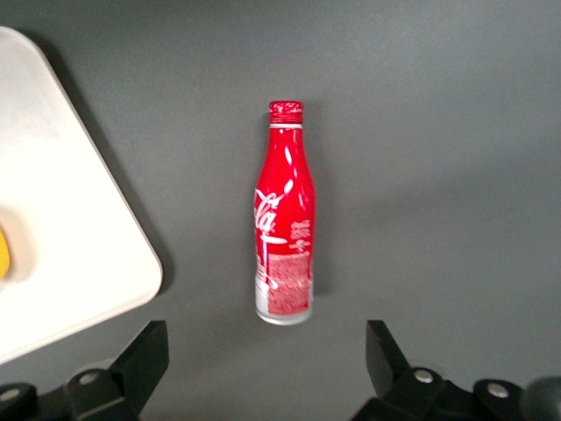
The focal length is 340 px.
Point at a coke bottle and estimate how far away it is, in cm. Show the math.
Location: (285, 228)
Endpoints: (284, 101), (284, 325)
Apparent span = 325 - 101 = 224 px
Actual span: about 18.6 cm
Depth = focal length * actual span / apparent span = 340 * 18.6 / 224 = 28.2 cm
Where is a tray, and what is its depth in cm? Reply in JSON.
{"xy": [61, 220], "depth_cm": 31.8}
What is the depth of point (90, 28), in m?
0.281
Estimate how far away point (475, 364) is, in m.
0.356
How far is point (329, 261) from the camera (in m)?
0.329
